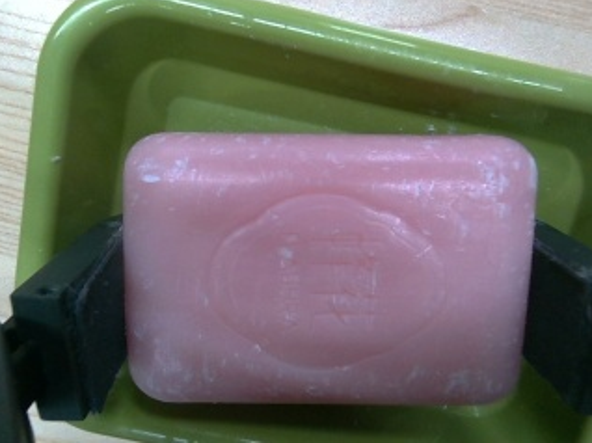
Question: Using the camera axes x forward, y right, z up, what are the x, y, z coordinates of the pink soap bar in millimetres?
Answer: (68, 6, -5)

